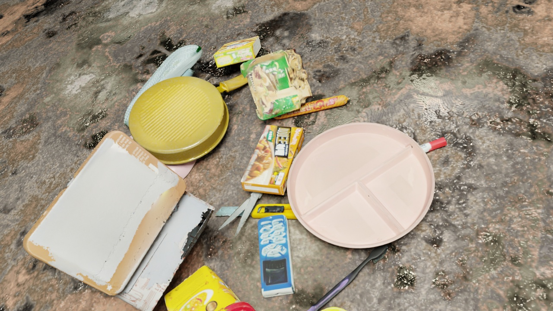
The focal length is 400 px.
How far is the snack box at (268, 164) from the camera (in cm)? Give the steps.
Endpoints: (284, 126), (260, 192)
Actual size ≈ 12.7 cm
Size in pixels = sqrt((284 - 260)^2 + (192 - 126)^2) = 70 px
Distance from the camera = focal length * actual size / size in pixels = 400 * 12.7 / 70 = 72.6 cm
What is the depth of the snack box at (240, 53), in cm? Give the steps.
Endpoints: (213, 57), (261, 46)
Actual size ≈ 11.2 cm
Size in pixels = sqrt((261 - 213)^2 + (57 - 46)^2) = 49 px
Distance from the camera = focal length * actual size / size in pixels = 400 * 11.2 / 49 = 91.4 cm
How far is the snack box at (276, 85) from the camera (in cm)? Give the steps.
Endpoints: (267, 54), (288, 112)
Actual size ≈ 12.4 cm
Size in pixels = sqrt((288 - 267)^2 + (112 - 54)^2) = 62 px
Distance from the camera = focal length * actual size / size in pixels = 400 * 12.4 / 62 = 80.0 cm
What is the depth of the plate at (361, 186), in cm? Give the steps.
Endpoints: (287, 185), (434, 185)
Actual size ≈ 23.7 cm
Size in pixels = 434 - 287 = 147 px
Distance from the camera = focal length * actual size / size in pixels = 400 * 23.7 / 147 = 64.5 cm
